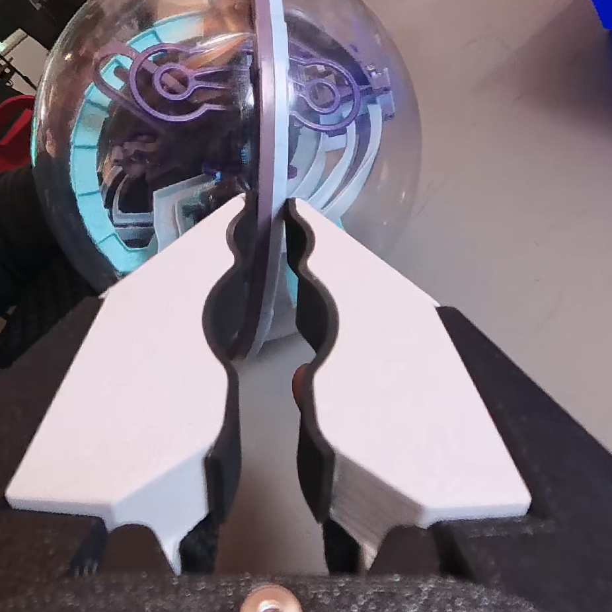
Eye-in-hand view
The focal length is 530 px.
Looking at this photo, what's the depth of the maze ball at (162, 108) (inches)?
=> 6.0 in
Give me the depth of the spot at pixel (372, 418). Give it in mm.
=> 77 mm
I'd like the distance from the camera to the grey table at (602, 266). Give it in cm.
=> 19.0 cm
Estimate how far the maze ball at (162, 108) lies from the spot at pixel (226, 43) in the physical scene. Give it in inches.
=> 1.1 in
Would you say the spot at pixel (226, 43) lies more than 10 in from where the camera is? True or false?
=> False
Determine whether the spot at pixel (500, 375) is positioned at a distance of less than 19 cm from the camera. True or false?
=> True
